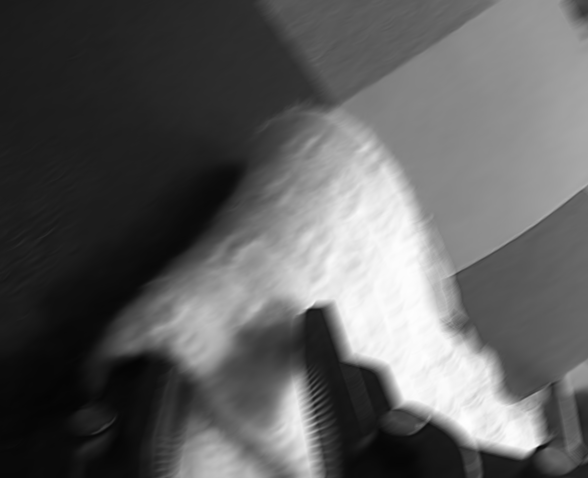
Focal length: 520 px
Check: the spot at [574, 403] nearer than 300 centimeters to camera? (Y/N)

Y

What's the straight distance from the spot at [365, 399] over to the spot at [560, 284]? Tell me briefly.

I get 97.5 centimeters.

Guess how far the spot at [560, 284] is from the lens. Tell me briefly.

It's 92.6 centimeters away.

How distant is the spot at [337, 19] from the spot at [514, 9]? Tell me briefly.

~31.4 centimeters

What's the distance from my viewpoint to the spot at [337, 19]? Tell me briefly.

80.1 centimeters from the camera.

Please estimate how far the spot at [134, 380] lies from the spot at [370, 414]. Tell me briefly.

~4.4 centimeters

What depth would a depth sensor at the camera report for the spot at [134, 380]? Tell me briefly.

9.5 centimeters, roughly.

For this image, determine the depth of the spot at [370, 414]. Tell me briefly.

About 9.1 centimeters from the camera.

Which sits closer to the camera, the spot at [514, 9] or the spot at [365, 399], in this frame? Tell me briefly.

The spot at [365, 399] is closer.

